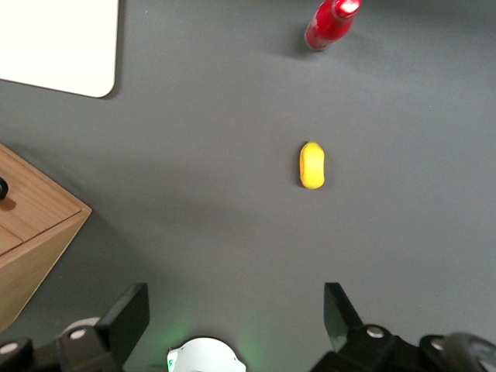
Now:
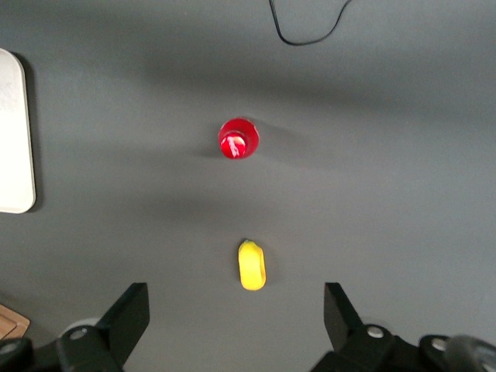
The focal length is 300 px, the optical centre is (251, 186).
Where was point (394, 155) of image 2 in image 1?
[457, 70]
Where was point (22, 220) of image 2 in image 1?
[98, 106]
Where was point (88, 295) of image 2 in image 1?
[150, 188]
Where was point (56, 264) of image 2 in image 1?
[123, 154]
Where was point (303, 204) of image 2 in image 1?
[366, 112]
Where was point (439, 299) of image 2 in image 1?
[478, 218]
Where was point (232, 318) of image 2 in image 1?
[283, 221]
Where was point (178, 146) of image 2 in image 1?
[257, 42]
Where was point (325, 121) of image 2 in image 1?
[398, 30]
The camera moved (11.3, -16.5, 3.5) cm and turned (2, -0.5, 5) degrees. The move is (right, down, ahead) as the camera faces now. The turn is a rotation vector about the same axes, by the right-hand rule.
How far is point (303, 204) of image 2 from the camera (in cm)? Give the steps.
Same point in image 1: (366, 112)
Lens distortion: small
Corrected for the turn = (366, 112) rotated by (-2, 0.5, -5) degrees = (362, 113)
Disparity in y = 113 - 204 = -91 px
Pixels from centre = 113 - 186 = -73 px
Depth = (focal length * move down - pixels from centre * move ahead) / disparity = (300 * (-16.5) - (-73) * 3.5) / (-91) = (-4950 - (-255.5)) / (-91) = -4694.5 / (-91) = 51.6 cm
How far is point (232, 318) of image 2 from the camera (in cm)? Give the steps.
Same point in image 1: (283, 221)
Lens distortion: small
Corrected for the turn = (283, 221) rotated by (-2, 0.5, -5) degrees = (289, 229)
Disparity in y = 229 - 318 = -89 px
Pixels from centre = 229 - 186 = 43 px
Depth = (focal length * move down - pixels from centre * move ahead) / disparity = (300 * (-16.5) - 43 * 3.5) / (-89) = (-4950 - 150.5) / (-89) = -5100.5 / (-89) = 57.3 cm
